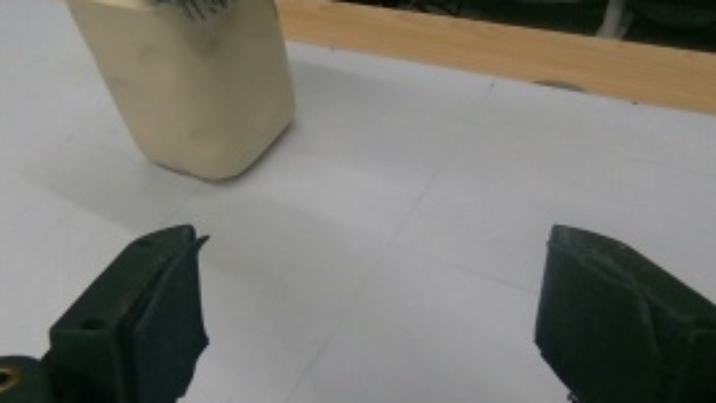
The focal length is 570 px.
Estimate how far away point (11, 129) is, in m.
0.400
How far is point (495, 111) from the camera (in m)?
0.333
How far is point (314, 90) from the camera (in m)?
0.374
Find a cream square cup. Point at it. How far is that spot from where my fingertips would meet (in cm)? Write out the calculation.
Where the fingertips would meet: at (370, 284), depth ~ 11.2 cm
Cream square cup: at (189, 69), depth ~ 26.4 cm
Ahead = object depth - fingertip depth = 26.4 - 11.2 = 15.2 cm
Right of the fingertips ~ -7.2 cm
Down from the fingertips ~ -9.1 cm
Total distance = sqrt(ahead**2 + right**2 + down**2) = sqrt(15.2**2 + (-7.2)**2 + (-9.1)**2) = 19.1 cm
